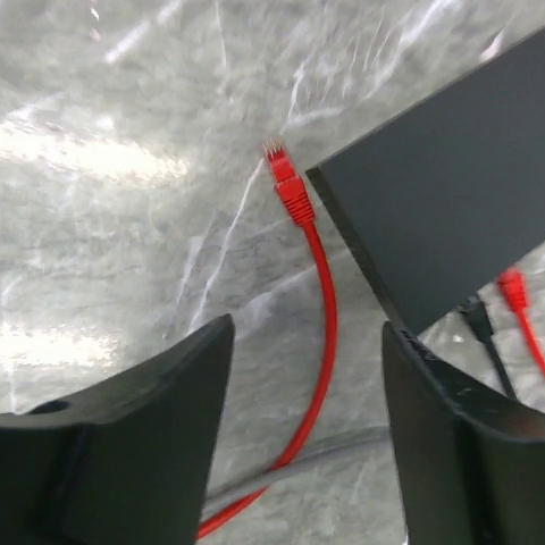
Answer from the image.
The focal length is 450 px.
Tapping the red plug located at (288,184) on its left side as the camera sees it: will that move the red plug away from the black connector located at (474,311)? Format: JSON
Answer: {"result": "no"}
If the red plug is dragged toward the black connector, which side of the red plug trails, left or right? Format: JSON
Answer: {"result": "left"}
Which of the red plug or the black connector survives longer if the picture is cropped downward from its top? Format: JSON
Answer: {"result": "the black connector"}
